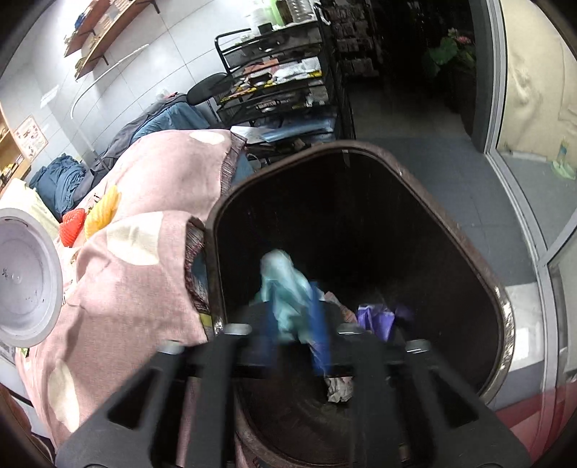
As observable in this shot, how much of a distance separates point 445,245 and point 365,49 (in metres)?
3.165

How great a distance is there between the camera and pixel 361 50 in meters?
2.056

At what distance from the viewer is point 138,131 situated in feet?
2.589

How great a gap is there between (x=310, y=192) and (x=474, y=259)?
0.692ft

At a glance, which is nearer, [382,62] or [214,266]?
[214,266]

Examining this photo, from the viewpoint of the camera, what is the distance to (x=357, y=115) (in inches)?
64.33

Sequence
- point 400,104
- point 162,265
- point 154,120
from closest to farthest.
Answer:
point 162,265 → point 154,120 → point 400,104

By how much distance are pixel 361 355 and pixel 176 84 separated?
163.9 centimetres

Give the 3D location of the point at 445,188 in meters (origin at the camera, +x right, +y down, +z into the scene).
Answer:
(0.787, -0.226, 0.929)

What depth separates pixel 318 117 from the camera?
2.175ft

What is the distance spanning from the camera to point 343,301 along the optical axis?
0.421 meters

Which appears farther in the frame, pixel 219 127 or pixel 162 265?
pixel 219 127

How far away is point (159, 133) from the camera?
0.386 meters

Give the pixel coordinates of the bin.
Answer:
[501, 306]

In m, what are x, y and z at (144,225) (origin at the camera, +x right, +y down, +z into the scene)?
(-0.123, -0.006, 0.154)

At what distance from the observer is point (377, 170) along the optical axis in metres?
0.228

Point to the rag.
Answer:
(285, 288)

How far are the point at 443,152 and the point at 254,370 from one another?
59.02 inches

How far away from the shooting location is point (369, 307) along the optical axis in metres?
0.353
